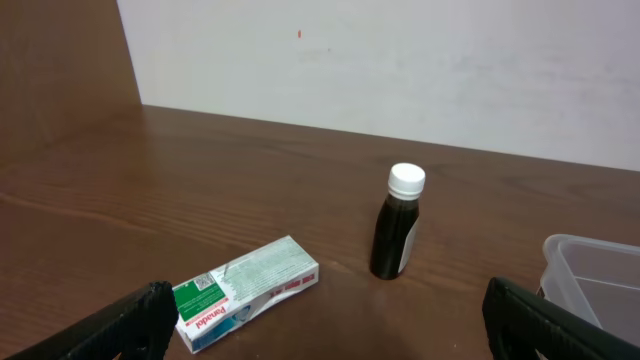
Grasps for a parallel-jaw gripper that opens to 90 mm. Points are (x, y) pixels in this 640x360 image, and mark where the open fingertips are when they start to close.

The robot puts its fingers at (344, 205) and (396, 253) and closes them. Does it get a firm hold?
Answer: No

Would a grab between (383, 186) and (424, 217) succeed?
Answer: Yes

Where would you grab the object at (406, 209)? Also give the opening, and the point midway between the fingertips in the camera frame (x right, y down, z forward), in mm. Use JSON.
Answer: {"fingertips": [[374, 196], [431, 208]], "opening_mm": 50, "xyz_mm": [70, 19, 285]}

